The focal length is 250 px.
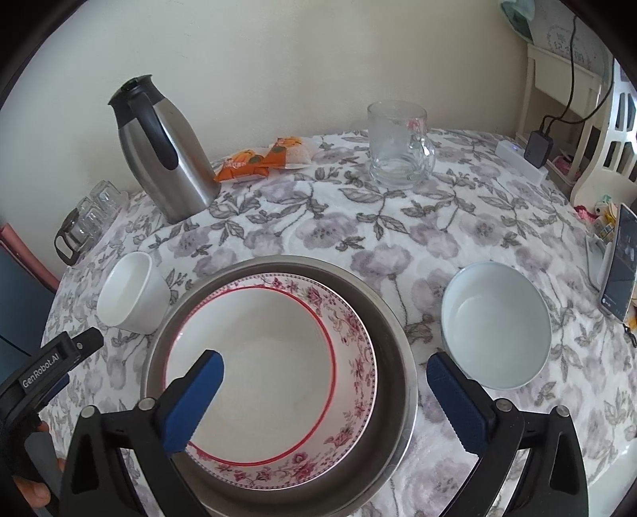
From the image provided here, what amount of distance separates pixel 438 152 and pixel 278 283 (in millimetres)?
378

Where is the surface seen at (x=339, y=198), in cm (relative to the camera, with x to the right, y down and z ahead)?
(2.2, -11.4, 32.6)

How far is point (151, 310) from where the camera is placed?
249mm

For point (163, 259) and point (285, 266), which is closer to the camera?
point (285, 266)

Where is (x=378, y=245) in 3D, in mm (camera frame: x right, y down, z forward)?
(64, -41, 279)

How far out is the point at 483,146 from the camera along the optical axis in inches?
14.61

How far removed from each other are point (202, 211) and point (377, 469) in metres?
0.42

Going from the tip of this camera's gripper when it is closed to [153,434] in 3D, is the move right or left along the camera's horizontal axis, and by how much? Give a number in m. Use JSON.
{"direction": "left", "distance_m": 0.051}

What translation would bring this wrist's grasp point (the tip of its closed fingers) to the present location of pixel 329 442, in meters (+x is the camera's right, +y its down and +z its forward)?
(0.003, 0.078, 0.016)

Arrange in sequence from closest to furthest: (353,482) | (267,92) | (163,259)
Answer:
(353,482) < (163,259) < (267,92)

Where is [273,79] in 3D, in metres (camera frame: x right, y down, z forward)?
(-0.101, -0.412, 0.367)

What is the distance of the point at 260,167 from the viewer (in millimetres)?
373

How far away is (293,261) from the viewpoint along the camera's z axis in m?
0.22

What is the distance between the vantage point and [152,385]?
0.17 metres

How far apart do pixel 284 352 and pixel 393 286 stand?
12.9cm

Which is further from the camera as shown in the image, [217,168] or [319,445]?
[217,168]

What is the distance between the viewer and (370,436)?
0.14 m

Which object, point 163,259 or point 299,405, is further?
point 163,259

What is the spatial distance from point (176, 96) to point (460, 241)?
614 millimetres

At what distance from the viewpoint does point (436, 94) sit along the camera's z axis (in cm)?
38.5

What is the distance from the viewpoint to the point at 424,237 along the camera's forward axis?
10.78 inches

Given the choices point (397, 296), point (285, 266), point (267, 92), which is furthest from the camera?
point (267, 92)

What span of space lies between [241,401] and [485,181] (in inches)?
17.72

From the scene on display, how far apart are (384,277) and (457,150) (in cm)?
33.0

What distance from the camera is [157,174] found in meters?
0.29

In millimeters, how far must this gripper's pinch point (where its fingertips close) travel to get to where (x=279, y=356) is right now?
88

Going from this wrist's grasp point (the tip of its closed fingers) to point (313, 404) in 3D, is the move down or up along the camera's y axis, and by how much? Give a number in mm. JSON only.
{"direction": "down", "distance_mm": 61}
